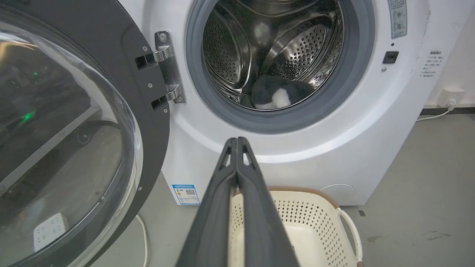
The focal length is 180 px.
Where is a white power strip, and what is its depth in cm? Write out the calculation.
Position in the image: (52, 228)
Edges: (42, 222), (54, 240)
Span in pixels = √((54 - 42)² + (240 - 222)²) = 22 px
Real span ≈ 3.1 cm
Distance from the camera = focal length × real span / span in pixels = 180 × 3.1 / 22 = 25.4 cm
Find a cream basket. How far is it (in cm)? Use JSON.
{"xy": [310, 212], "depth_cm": 51.8}
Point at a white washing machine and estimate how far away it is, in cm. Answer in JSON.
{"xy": [131, 74], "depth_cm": 27.1}
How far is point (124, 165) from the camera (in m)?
0.291
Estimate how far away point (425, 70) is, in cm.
30.6
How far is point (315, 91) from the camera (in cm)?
44.1
